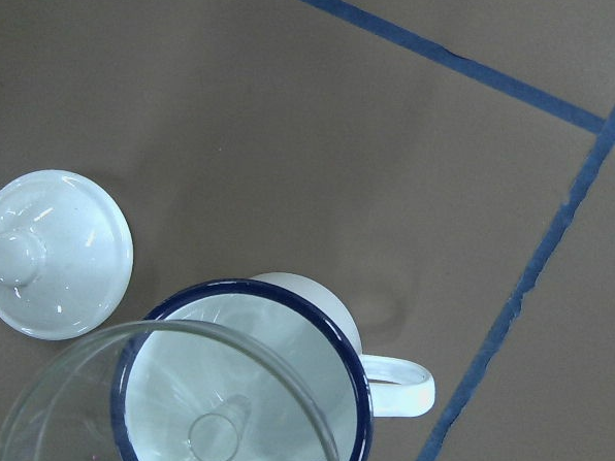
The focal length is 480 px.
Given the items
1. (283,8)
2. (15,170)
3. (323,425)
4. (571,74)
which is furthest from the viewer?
(15,170)

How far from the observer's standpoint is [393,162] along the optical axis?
0.28 meters

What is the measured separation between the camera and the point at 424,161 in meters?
0.28

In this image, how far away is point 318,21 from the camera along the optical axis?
288 millimetres

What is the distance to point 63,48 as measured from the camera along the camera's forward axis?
31.0 cm

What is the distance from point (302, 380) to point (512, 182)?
6.64 inches

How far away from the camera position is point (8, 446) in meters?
0.18

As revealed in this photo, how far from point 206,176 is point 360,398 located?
0.17 meters

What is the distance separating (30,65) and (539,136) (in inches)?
12.61

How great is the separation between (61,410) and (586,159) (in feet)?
0.95

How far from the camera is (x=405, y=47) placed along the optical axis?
0.28 meters

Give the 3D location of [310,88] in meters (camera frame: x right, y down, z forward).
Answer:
(0.002, -0.086, 0.289)

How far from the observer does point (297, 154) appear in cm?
29.0

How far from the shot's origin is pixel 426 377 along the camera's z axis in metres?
0.23

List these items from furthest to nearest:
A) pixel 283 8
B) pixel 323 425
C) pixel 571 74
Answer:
pixel 283 8
pixel 571 74
pixel 323 425

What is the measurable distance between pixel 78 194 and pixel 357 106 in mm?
178

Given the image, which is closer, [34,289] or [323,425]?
[323,425]

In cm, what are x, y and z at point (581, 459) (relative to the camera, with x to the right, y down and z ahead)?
(15.5, 13.0, 27.1)

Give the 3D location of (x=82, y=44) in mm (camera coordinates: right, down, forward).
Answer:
(-146, -120, 308)

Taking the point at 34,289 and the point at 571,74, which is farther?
the point at 34,289

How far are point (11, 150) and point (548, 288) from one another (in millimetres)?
346

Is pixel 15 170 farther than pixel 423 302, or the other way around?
pixel 15 170

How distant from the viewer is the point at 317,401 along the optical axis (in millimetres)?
195
